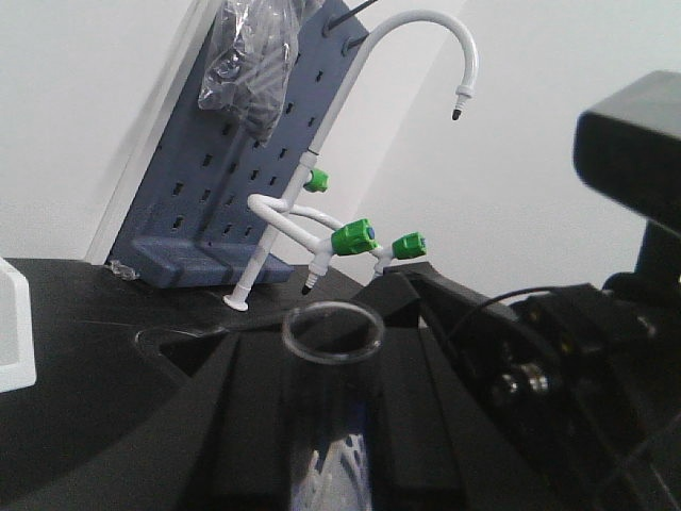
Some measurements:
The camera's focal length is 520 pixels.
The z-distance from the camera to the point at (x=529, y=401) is 131mm.
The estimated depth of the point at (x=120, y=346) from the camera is 583mm.
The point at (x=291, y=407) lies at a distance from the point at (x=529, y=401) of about 68mm.
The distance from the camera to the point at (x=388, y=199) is 1450mm.
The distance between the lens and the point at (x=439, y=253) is 1387mm.
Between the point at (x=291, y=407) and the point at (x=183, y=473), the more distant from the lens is the point at (x=291, y=407).
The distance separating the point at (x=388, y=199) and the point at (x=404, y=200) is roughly 46mm.
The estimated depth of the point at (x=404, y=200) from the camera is 1431mm.
